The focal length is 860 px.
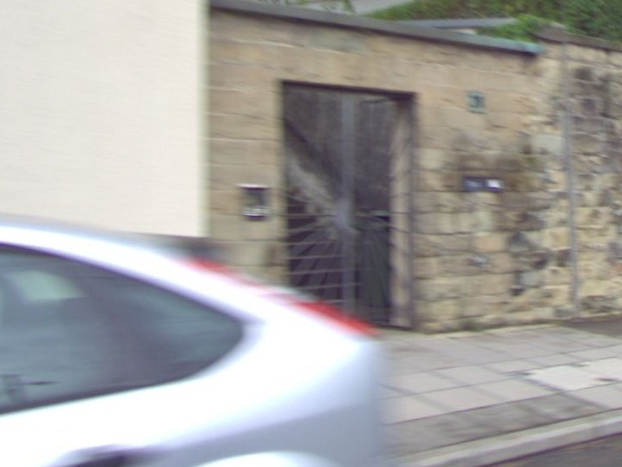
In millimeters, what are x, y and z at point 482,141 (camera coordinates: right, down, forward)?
(1796, -929, 8833)

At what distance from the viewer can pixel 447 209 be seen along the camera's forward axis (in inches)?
337

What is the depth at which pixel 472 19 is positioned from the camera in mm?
10226

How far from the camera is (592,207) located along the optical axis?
9582mm

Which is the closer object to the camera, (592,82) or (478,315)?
(478,315)

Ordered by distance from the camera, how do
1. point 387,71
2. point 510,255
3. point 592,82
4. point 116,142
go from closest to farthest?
point 116,142 < point 387,71 < point 510,255 < point 592,82

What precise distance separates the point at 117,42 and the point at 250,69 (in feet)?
3.86

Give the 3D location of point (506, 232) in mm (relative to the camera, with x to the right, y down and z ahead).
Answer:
(2068, -9, 8951)

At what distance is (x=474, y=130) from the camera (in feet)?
29.0

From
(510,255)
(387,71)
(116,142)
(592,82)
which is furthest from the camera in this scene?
(592,82)

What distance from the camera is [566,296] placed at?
30.5ft

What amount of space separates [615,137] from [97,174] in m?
6.01

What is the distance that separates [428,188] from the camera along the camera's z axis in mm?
8501

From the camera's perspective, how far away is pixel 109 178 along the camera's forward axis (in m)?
6.95

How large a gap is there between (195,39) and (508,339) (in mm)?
3883

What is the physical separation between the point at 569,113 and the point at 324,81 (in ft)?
10.4

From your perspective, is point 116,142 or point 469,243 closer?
point 116,142

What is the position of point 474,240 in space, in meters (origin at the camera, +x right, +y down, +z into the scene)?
(1.68, 0.08, 8.73)

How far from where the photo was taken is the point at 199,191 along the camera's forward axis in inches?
287

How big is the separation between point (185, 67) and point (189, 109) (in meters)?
0.33

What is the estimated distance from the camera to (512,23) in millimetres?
9595

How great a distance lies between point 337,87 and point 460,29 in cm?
300

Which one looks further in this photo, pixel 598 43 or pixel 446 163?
pixel 598 43
